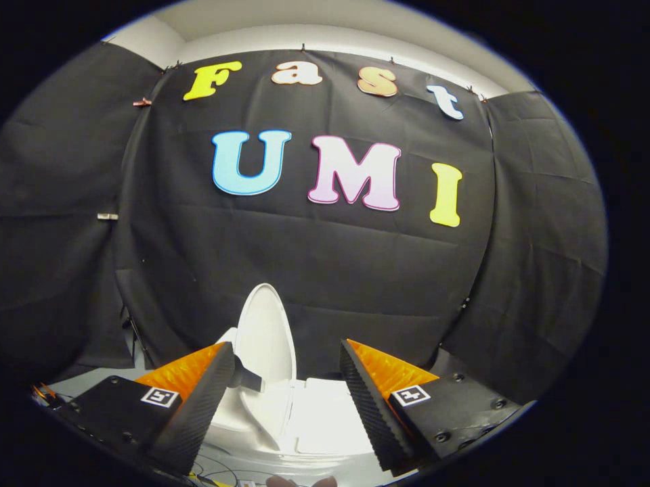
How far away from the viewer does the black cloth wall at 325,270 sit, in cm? about 90.6 cm
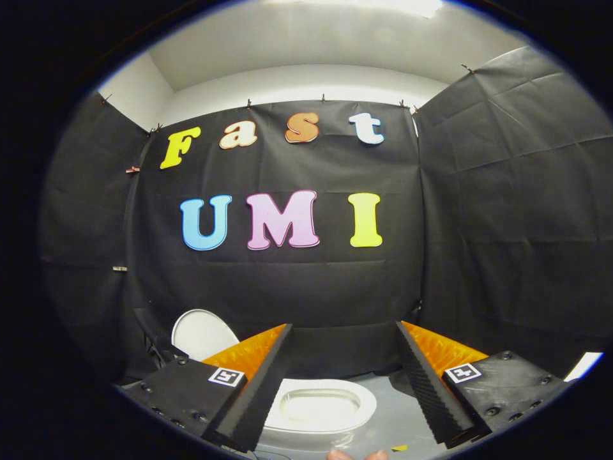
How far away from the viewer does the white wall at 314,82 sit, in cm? about 122.9 cm
